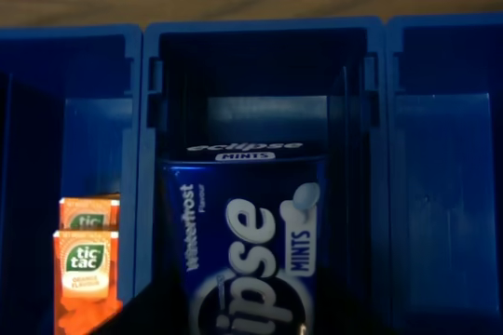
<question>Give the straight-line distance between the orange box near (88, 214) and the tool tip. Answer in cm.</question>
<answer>About 11.5 cm.</answer>
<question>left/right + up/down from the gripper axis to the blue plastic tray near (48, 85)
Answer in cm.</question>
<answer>Shift 12.5 cm left and 3.4 cm up.</answer>
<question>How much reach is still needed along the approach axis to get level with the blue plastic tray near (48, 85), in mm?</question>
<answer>About 106 mm.</answer>
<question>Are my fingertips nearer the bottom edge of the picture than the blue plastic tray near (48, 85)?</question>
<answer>Yes.</answer>
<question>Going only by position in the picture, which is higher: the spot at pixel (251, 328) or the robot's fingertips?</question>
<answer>The robot's fingertips are higher in the picture.</answer>
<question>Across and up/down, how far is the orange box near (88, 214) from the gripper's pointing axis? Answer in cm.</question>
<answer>Shift 9.4 cm left and 2.7 cm down.</answer>
